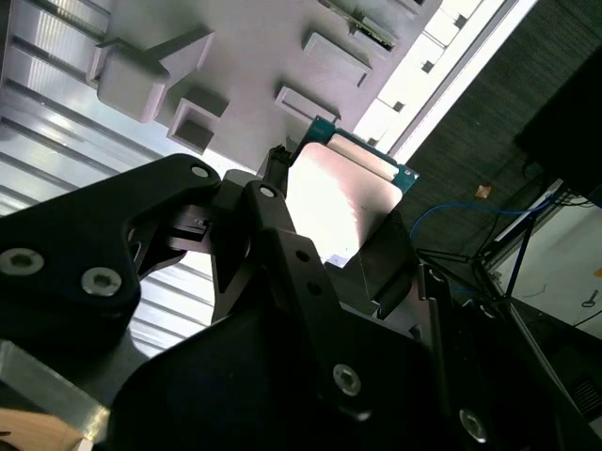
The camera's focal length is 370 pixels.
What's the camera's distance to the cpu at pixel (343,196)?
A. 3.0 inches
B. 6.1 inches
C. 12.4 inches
B
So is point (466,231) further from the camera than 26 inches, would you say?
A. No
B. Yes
B
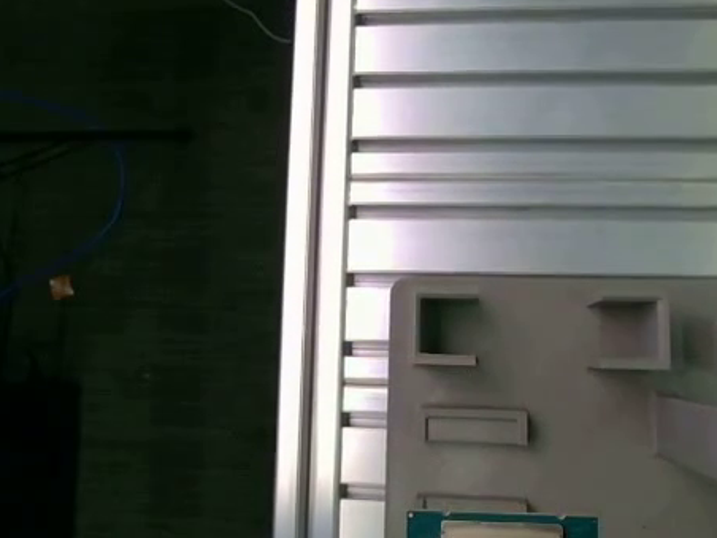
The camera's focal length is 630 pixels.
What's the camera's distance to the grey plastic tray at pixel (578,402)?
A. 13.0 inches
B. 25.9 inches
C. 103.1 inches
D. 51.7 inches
A
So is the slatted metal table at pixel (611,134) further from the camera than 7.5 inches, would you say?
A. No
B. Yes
B
